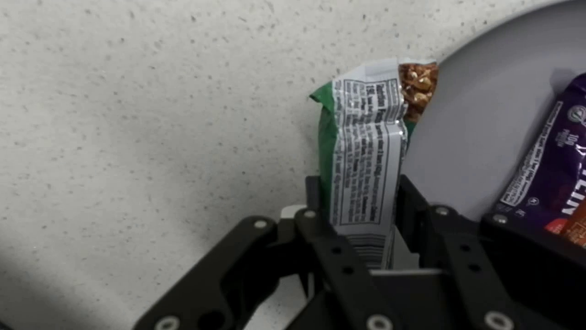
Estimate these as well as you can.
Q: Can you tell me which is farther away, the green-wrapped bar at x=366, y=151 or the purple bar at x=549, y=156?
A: The purple bar, I'd say.
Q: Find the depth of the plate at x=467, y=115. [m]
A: Around 0.208 metres.
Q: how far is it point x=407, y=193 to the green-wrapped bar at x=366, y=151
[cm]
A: Approximately 2.6 centimetres.
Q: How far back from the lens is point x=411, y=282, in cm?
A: Its depth is about 9.1 centimetres.
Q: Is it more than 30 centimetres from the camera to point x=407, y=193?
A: No
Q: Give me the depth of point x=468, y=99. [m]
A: The camera is 0.204 metres from point x=468, y=99.
